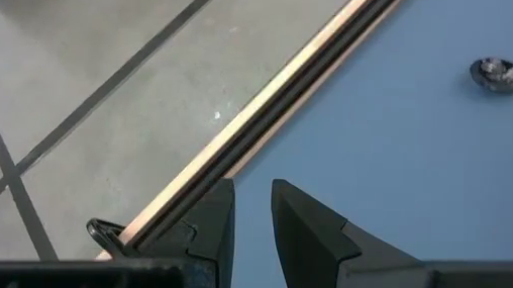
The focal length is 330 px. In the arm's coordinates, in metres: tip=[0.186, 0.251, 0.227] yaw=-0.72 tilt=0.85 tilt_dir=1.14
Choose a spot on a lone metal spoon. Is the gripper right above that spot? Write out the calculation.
Lone metal spoon: at (503, 74)
Going straight down, the gripper lands at: (311, 259)
Gap right in the picture ≈ 0.198 m
Gap up in the picture ≈ 0.158 m
Picture right, in the arm's axes = (cos(yaw), sin(yaw)) = (cos(-0.72), sin(-0.72)) = (0.752, -0.659)
Picture up, in the arm's axes = (-sin(yaw), cos(yaw)) = (0.659, 0.752)
Move = gap right × picture right + gap up × picture up = 0.198 × (0.752, -0.659) + 0.158 × (0.659, 0.752) = (0.253, -0.012) m
Goal = tip + move = (0.186, 0.251) + (0.253, -0.012) = (0.439, 0.239) m
Distance to move = √(0.253² + (-0.012)²) = 0.253 m
Lined up (within 0.02 m)? 0.253 ≥ 0.02, so no
